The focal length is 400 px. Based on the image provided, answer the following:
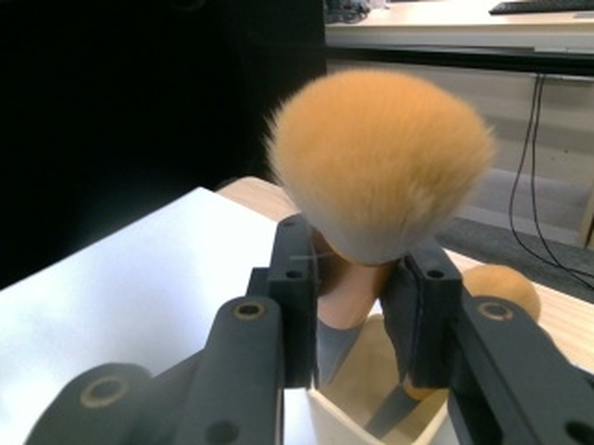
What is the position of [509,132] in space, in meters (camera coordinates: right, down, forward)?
(0.726, -0.307, 1.345)

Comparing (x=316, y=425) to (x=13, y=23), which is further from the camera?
(x=13, y=23)

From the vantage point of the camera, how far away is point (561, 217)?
1.403 metres

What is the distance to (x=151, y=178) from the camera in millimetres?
1382

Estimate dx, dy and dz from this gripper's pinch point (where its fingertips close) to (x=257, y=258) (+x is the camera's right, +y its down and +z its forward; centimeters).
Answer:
(-6.4, 4.1, 41.4)

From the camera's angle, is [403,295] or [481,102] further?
[481,102]

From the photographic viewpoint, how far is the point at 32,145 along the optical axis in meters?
1.111

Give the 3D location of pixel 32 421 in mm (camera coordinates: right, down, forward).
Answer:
(-242, 183, 376)

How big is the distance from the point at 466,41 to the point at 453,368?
1.392 m

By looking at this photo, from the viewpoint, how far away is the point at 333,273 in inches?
3.51

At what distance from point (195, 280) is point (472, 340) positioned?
0.470m

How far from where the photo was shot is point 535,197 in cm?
142.0

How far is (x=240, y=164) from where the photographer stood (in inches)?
66.29

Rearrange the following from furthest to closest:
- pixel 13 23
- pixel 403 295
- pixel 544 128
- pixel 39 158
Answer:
1. pixel 544 128
2. pixel 39 158
3. pixel 13 23
4. pixel 403 295

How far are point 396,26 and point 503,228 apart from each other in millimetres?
871

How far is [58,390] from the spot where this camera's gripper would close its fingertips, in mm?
411

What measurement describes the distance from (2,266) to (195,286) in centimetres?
94.8

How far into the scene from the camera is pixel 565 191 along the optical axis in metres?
1.341

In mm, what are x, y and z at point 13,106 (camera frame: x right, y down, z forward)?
(-729, -299, 1058)

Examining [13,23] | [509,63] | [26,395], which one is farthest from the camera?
[13,23]

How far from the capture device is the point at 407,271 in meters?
0.081

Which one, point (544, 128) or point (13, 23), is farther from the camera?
point (544, 128)

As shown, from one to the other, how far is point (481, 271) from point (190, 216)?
1.674ft

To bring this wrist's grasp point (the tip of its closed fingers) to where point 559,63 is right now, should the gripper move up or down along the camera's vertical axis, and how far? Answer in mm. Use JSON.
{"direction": "up", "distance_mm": 348}

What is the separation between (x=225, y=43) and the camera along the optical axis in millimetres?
1463

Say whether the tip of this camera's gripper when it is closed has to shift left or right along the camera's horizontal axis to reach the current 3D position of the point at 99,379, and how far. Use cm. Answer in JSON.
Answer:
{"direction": "left", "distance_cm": 4.1}

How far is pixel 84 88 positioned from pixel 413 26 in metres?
1.043
